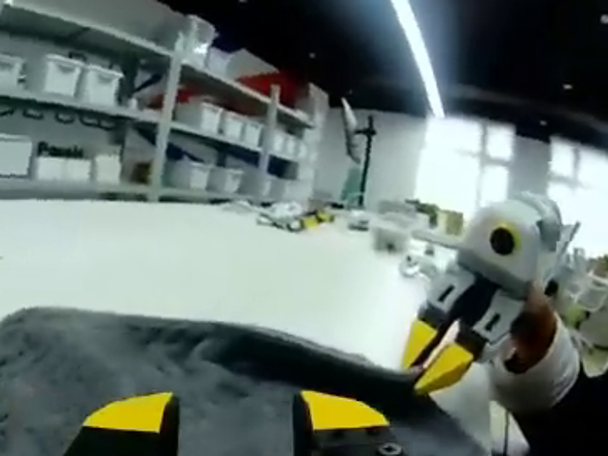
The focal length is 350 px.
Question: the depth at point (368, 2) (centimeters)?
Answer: 308.1

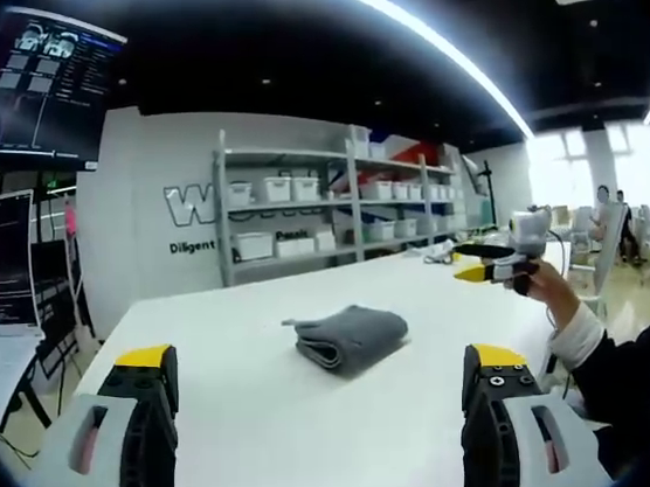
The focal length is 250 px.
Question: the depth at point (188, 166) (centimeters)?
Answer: 241.8

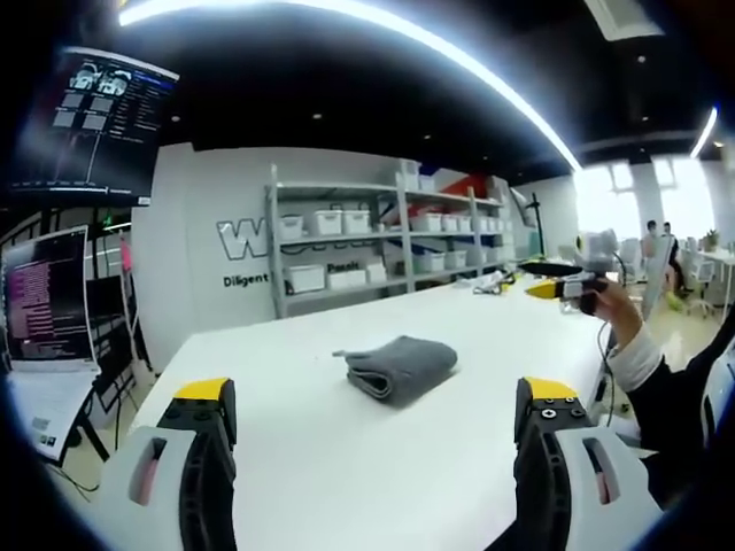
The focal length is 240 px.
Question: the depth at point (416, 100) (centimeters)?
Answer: 228.3

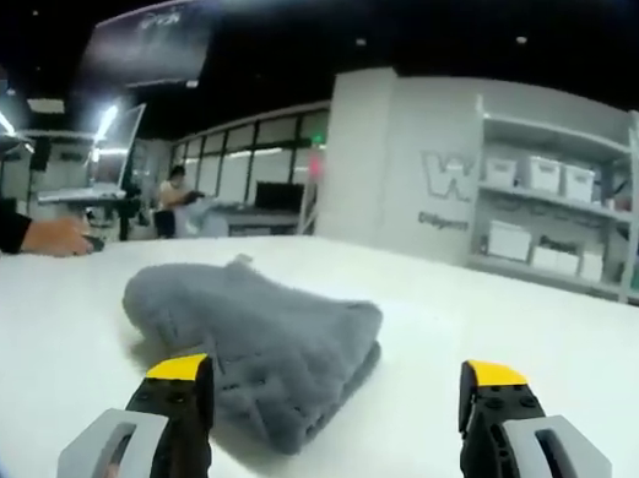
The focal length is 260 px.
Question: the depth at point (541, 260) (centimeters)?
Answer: 154.2

